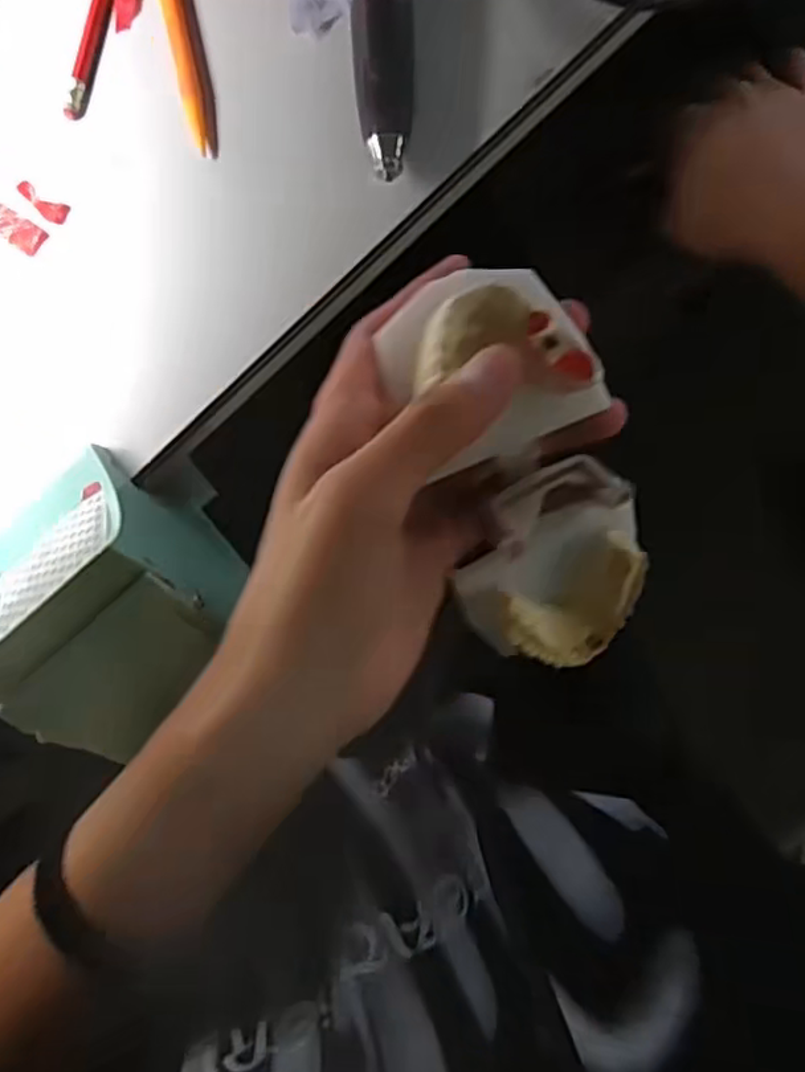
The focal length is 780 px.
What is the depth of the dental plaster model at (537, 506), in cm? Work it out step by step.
Endpoints: (452, 273), (584, 667)
Real size ≈ 14.2 cm
Size in the image = √((584 − 452)² + (667 − 273)²) = 416 px
Depth = focal length × real size / size in the image = 780 × 14.2 / 416 = 26.6 cm
